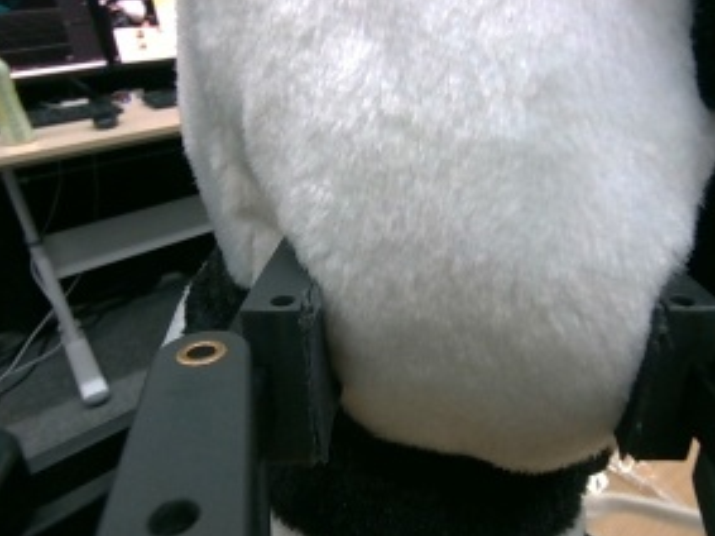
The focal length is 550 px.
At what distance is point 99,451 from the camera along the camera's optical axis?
3.01 inches

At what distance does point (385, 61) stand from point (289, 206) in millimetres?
26

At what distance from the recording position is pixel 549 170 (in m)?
0.075

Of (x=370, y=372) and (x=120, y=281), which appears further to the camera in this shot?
(x=120, y=281)

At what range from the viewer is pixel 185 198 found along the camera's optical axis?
2096 millimetres

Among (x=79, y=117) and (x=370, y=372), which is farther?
(x=79, y=117)

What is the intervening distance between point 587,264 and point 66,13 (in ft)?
6.875

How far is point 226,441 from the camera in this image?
0.202 ft

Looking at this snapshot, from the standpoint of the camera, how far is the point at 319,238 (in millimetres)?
85

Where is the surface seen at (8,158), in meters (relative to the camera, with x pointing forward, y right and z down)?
(1.335, -0.775, -0.245)

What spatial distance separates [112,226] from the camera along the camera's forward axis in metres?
1.948

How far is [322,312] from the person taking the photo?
0.086 metres

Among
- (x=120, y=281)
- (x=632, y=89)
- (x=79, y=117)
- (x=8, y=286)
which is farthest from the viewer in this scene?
(x=120, y=281)

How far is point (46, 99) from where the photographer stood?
180.2cm

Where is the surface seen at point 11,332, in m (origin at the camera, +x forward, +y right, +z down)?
(2.001, -1.164, 0.221)

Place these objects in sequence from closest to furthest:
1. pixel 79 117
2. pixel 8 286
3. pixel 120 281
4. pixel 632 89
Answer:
pixel 632 89 → pixel 79 117 → pixel 8 286 → pixel 120 281

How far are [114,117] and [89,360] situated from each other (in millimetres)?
757

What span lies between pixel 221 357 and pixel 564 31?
0.066m

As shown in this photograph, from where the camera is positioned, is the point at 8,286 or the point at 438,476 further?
the point at 8,286

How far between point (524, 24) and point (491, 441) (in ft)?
0.209

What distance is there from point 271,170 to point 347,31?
0.024 meters

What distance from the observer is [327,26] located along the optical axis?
0.083 m

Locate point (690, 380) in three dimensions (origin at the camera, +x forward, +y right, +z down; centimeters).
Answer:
(7.6, 5.0, 1.7)
